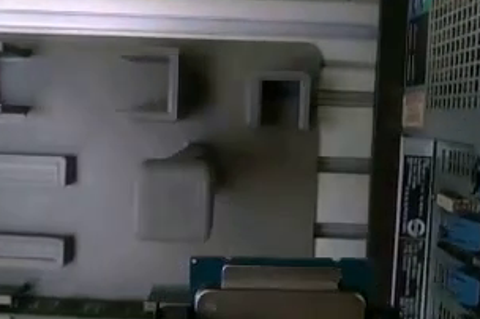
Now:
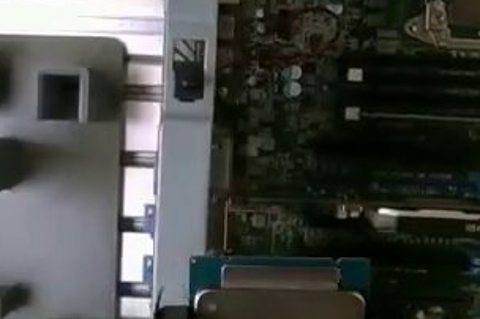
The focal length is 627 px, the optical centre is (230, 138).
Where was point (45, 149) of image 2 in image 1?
[237, 155]
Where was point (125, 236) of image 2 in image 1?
[317, 242]
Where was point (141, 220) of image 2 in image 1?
[332, 226]
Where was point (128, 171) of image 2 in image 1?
[321, 177]
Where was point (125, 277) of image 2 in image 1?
hidden
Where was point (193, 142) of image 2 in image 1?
out of view
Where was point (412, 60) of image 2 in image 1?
out of view
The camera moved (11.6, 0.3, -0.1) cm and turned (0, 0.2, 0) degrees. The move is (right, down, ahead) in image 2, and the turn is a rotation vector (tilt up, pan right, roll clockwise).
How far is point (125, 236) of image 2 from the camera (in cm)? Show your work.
Match in image 1: (317, 242)
Lens distortion: small
With the camera's turn undone = (317, 242) rotated by (0, -0.2, 0) degrees = (315, 242)
Shift in x = 315 - 125 = 190 px
Pixels from centre = 315 - 230 = 85 px
Depth = (focal length * move right - pixels from centre * move ahead) / shift = (627 * 11.6 - 85 * (-0.1)) / 190 = (7273.2 - (-8.5)) / 190 = 7281.7 / 190 = 38.3 cm
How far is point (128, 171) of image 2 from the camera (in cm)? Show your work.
Match in image 1: (321, 177)
Lens distortion: small
With the camera's turn undone = (321, 177) rotated by (0, -0.2, 0) degrees = (319, 177)
Shift in x = 319 - 128 = 191 px
Pixels from centre = 319 - 230 = 89 px
Depth = (focal length * move right - pixels from centre * move ahead) / shift = (627 * 11.6 - 89 * (-0.1)) / 191 = (7273.2 - (-8.9)) / 191 = 7282.1 / 191 = 38.1 cm
